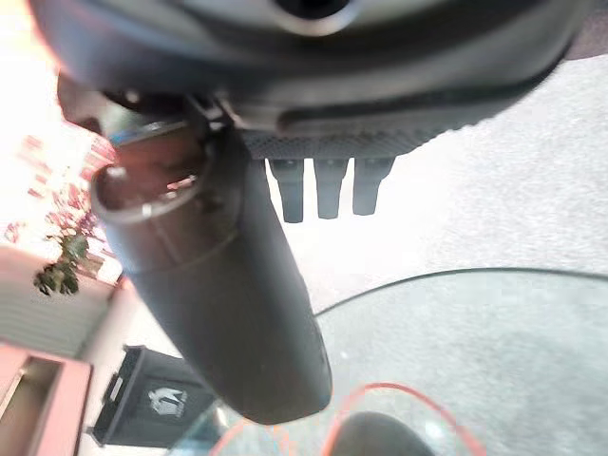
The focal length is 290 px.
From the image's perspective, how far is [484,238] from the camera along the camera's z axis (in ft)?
1.735

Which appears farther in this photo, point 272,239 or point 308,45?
point 272,239

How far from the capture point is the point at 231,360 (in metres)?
0.073

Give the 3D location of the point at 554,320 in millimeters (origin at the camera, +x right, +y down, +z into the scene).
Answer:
(341, 116, 388)

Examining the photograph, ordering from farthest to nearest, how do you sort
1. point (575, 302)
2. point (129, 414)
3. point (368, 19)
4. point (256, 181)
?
point (129, 414) → point (575, 302) → point (256, 181) → point (368, 19)

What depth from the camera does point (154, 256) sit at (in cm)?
5.4

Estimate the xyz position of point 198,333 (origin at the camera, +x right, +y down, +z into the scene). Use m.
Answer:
(-0.024, 0.023, 0.066)

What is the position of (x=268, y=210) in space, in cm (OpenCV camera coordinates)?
(-0.8, -0.6, 6.6)

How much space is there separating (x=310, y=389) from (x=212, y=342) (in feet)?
0.129

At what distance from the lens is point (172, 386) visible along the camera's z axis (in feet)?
2.449

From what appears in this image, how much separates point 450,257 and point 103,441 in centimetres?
88.2

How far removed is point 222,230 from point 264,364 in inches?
1.63

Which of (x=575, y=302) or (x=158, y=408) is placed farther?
(x=158, y=408)

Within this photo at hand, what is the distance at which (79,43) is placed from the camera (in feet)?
0.138

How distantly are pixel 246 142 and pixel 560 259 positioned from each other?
20.97 inches

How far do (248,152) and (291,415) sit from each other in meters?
0.083

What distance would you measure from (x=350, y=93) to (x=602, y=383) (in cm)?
48.1

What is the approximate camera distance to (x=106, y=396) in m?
0.733

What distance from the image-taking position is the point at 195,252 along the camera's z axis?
2.19 inches

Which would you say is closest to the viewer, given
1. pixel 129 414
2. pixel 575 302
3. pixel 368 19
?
pixel 368 19

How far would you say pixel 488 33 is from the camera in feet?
0.134

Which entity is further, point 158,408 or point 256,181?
point 158,408

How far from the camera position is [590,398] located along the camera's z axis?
1.075 ft
